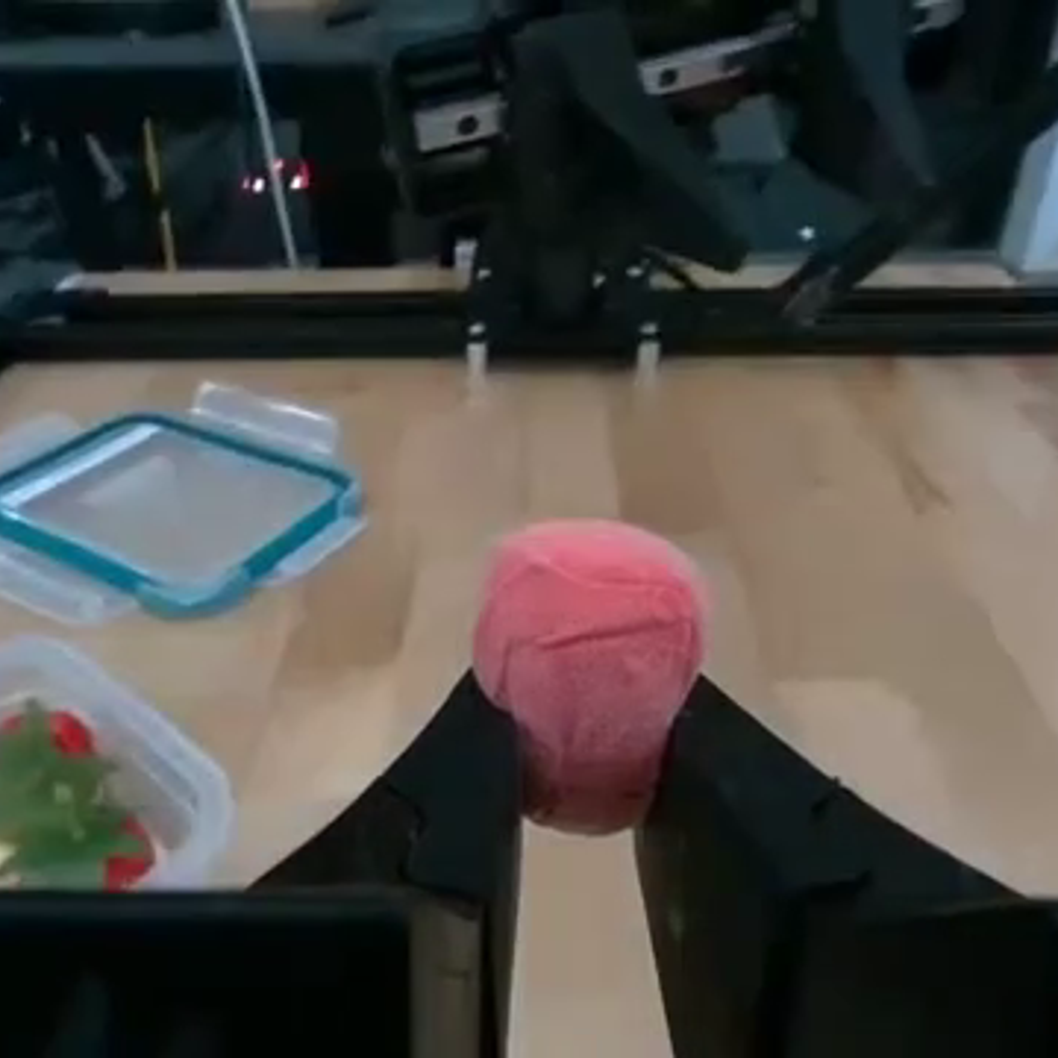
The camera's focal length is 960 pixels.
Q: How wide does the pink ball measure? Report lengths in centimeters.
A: 2.1 cm.
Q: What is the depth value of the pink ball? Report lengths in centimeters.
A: 8.7 cm.
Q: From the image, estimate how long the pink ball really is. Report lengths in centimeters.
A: 3.0 cm.
